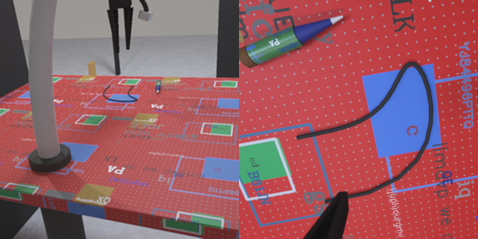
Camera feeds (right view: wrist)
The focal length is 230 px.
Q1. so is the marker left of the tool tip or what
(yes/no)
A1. yes

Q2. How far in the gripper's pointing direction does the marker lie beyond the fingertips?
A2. Approx. 12.1 cm.

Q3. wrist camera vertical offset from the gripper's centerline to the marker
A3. Move 6.6 cm up.

